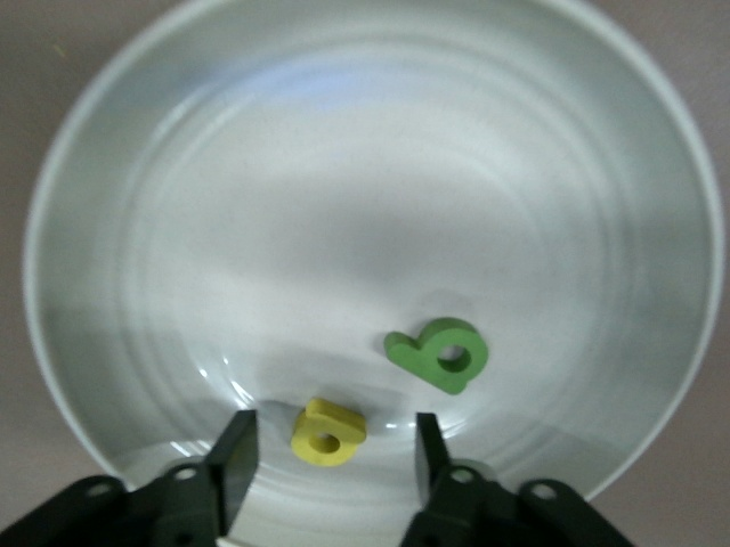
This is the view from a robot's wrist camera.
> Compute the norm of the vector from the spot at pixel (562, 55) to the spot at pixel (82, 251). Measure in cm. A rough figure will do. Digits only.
14
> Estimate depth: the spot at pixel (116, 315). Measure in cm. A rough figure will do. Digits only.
14
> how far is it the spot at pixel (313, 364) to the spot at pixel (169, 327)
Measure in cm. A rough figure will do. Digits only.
5
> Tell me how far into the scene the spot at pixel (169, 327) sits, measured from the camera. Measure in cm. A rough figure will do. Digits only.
15
